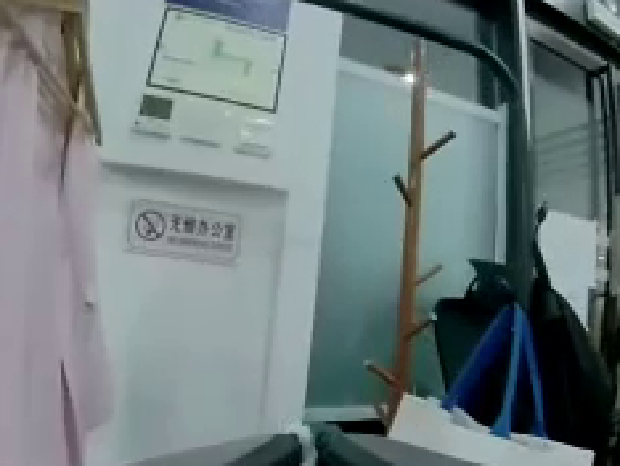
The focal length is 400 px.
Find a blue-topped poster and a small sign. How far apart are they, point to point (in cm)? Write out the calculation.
Blue-topped poster: pixel (223, 9), depth ≈ 87.8 cm
Small sign: pixel (186, 234), depth ≈ 85.8 cm
Difference across the image ≈ 54.7 cm
Depth difference = 87.8 - 85.8 = 2.0 cm
Total distance = √(difference across the image² + depth difference²) = √(54.7² + 2.0²) = 54.7 cm
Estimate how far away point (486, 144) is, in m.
1.61
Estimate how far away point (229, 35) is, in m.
0.88
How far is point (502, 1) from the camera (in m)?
1.65
